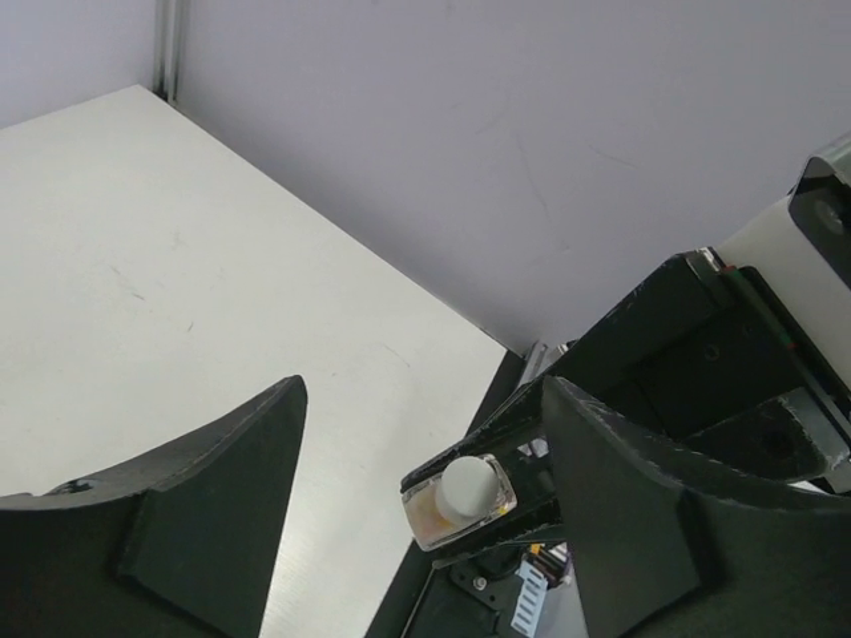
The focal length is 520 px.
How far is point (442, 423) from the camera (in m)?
0.675
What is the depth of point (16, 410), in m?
0.481
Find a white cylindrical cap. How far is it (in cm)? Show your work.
Position in the image: (468, 488)
Edge pixels: (451, 521), (482, 460)
Size in pixels = √((482 − 451)² + (521 − 460)²) = 68 px
True size ≈ 2.2 cm
Depth = focal length × true size ÷ size in pixels = 520 × 2.2 ÷ 68 = 16.8 cm
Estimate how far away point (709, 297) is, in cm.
15.3
